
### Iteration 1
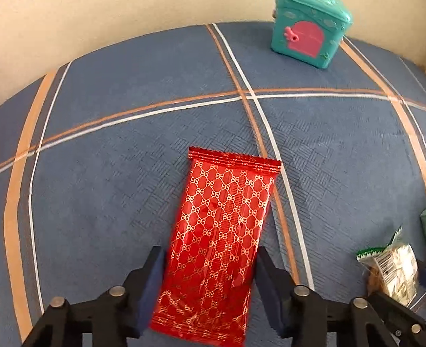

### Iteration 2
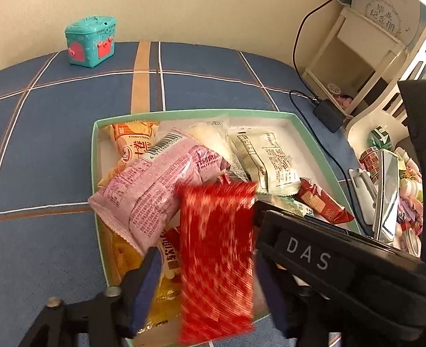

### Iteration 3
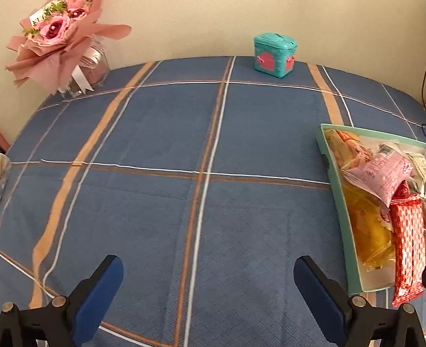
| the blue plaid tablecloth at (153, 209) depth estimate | 9.6 inches |
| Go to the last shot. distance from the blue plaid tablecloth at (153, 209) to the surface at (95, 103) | 13.7 inches |
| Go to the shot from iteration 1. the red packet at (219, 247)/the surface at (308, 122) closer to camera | the red packet at (219, 247) |
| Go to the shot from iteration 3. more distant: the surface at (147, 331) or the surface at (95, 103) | the surface at (95, 103) |
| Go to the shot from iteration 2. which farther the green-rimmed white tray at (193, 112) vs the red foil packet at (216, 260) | the green-rimmed white tray |
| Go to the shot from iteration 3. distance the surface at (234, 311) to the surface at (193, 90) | 14.7 inches |
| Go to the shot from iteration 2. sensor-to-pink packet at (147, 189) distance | 4.8 inches |
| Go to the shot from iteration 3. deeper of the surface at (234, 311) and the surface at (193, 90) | the surface at (193, 90) |
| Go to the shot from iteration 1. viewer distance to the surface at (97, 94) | 6.0 inches |
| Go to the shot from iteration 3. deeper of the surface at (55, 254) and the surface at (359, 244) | the surface at (55, 254) |
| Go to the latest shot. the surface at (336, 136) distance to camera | 10.0 inches |
